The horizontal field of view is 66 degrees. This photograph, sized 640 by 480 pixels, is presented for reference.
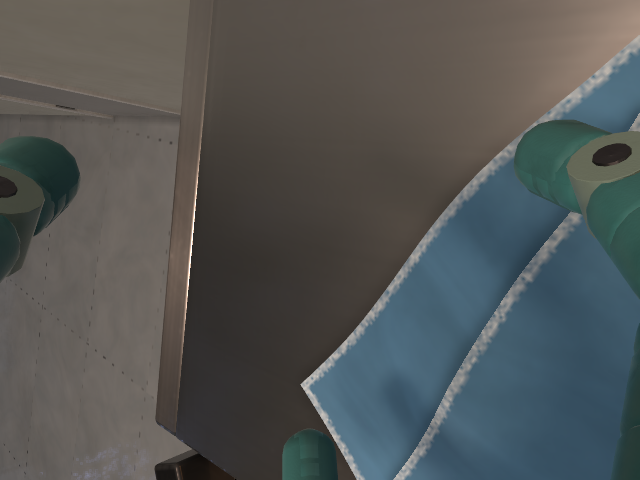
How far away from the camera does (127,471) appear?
261.4cm

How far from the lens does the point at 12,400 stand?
3.577 m

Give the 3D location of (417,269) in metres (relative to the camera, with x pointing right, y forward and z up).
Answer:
(0.039, 0.200, -0.012)

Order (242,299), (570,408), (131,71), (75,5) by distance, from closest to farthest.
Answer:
1. (570,408)
2. (242,299)
3. (75,5)
4. (131,71)

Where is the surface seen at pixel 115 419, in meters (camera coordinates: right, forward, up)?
(-1.107, 2.681, -0.972)

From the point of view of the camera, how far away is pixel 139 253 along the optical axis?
8.220ft

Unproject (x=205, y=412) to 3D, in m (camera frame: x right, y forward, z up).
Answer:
(-0.067, 0.292, -0.102)

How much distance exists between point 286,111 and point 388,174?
69mm

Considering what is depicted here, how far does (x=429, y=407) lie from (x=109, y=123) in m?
2.820

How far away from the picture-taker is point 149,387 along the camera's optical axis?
8.106 ft

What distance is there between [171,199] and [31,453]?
7.666ft

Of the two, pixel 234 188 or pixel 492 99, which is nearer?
pixel 492 99

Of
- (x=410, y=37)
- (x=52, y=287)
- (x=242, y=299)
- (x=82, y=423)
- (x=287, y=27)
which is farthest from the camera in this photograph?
(x=52, y=287)

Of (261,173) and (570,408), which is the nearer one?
(570,408)

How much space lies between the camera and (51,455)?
3.188 m

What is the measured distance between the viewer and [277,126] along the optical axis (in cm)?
25.2

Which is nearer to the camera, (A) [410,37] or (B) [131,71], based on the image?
(A) [410,37]

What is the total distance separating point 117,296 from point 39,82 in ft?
4.446

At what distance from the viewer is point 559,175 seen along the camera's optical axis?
0.339 ft

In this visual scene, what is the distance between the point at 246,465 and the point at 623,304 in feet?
0.676

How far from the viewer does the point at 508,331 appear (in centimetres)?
17.5

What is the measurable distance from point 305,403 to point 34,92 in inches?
85.57

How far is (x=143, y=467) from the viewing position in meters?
2.518
